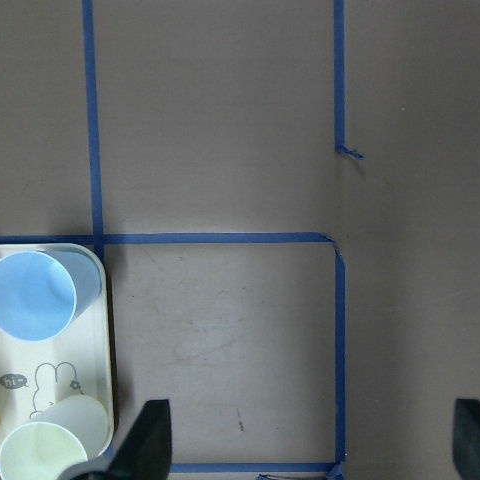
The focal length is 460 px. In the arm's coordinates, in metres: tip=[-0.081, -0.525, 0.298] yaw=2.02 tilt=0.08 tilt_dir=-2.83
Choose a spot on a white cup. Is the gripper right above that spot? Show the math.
White cup: at (32, 452)
Spot straight below the gripper: (292, 288)
Gap right in the image ≈ -0.248 m
Gap up in the image ≈ -0.144 m
Image right, in the arm's axes = (cos(yaw), sin(yaw)) = (cos(2.02), sin(2.02)) = (-0.434, 0.901)
Image up, in the arm's axes = (-sin(yaw), cos(yaw)) = (-0.901, -0.434)
Move = gap right · image right + gap up · image up = -0.248 · (-0.434, 0.901) + (-0.144) · (-0.901, -0.434) = (0.237, -0.161) m
Goal = tip + move = (-0.081, -0.525) + (0.237, -0.161) = (0.156, -0.686) m
Distance to move = √(0.237² + (-0.161)²) = 0.287 m
Lined up (within 0.02 m)? 0.287 ≥ 0.02, so no
